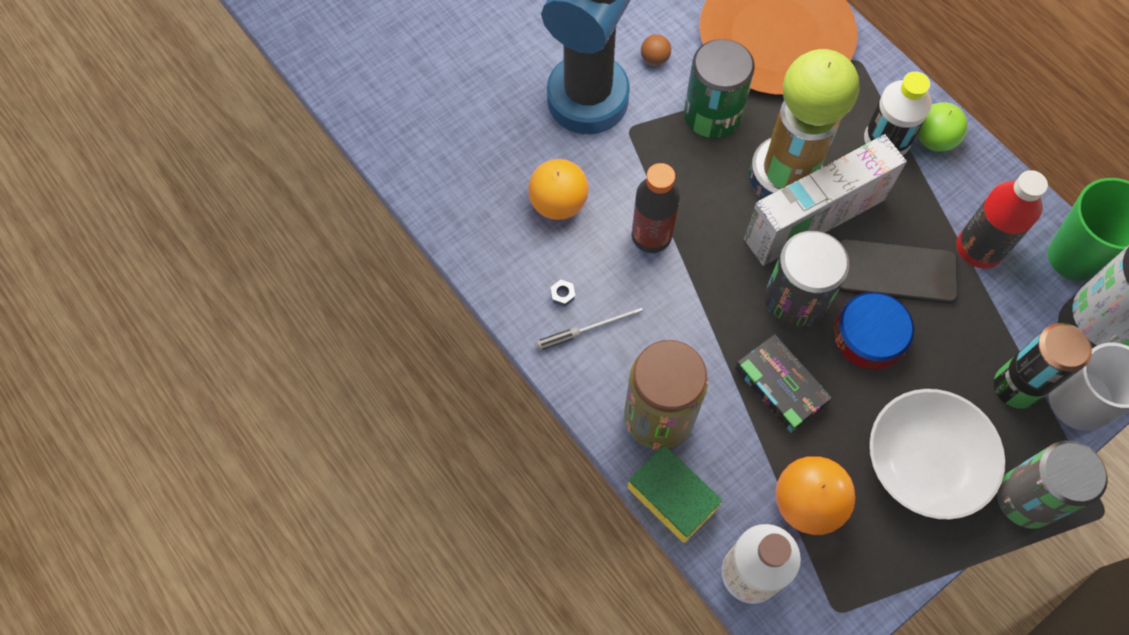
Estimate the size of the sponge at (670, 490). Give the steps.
True span ≈ 8.6 cm
Opposite edges: (644, 464), (703, 522)
Span in the image = √((703 - 644)² + (522 - 464)²) = 83 px
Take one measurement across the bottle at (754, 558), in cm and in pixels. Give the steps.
True span ≈ 6.1 cm
Opposite edges: (737, 541), (783, 587)
Span in the image = √((783 - 737)² + (587 - 541)²) = 65 px
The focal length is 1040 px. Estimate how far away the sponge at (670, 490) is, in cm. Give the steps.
Depth = focal length × true span / span in the image = 1040 × 8.6 / 83 = 107.8 cm
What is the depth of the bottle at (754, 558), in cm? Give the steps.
Depth = focal length × true span / span in the image = 1040 × 6.1 / 65 = 97.6 cm
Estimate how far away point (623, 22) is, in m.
1.386
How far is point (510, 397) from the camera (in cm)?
187.2
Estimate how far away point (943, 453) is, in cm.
115.5
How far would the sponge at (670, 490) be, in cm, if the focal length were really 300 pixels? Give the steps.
Depth = focal length × true span / span in the image = 300 × 8.6 / 83 = 31.1 cm
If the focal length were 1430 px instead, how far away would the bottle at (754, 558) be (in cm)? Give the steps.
Depth = focal length × true span / span in the image = 1430 × 6.1 / 65 = 134.2 cm
